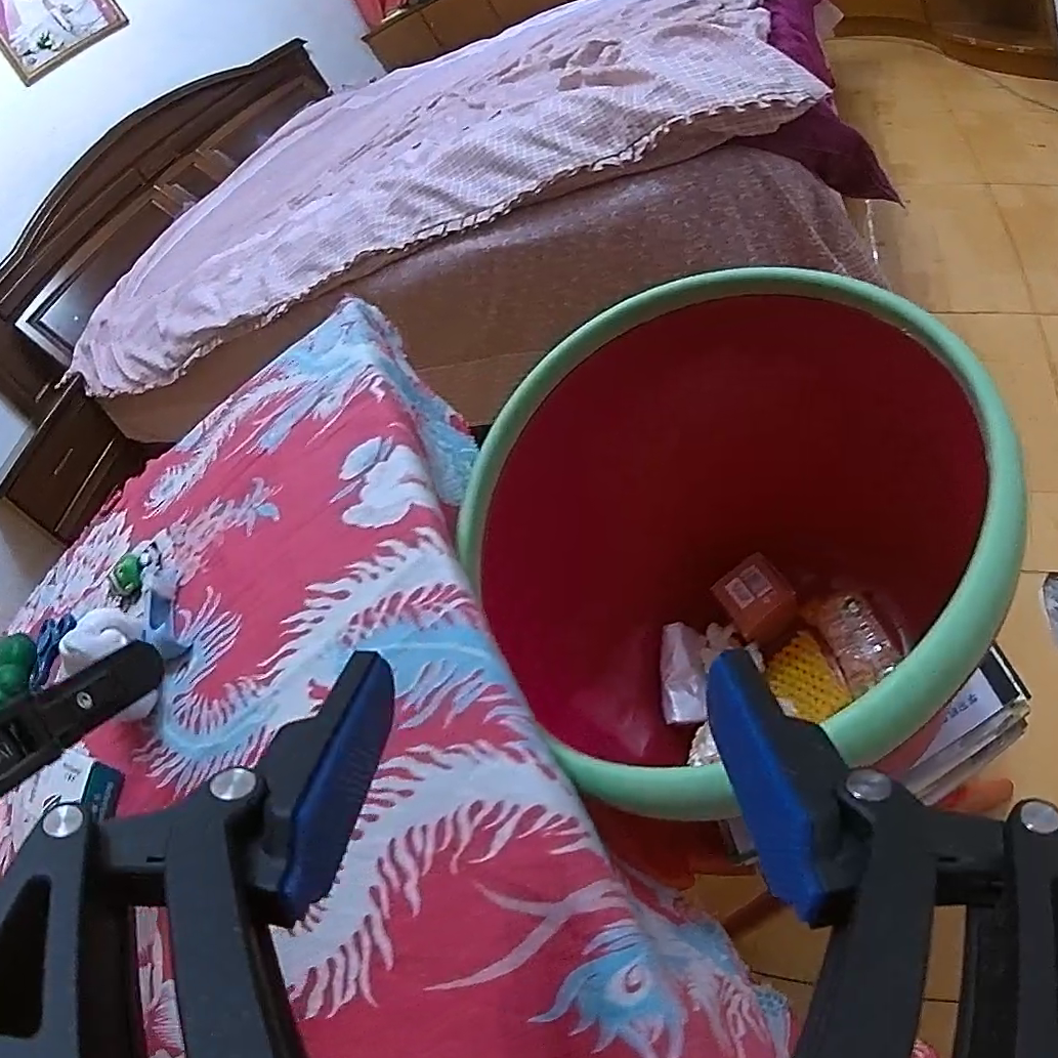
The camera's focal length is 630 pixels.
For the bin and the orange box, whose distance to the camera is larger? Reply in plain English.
The orange box is deeper.

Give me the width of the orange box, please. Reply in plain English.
Approximately 47mm.

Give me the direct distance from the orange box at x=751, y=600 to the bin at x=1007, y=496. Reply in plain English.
Just about 260mm.

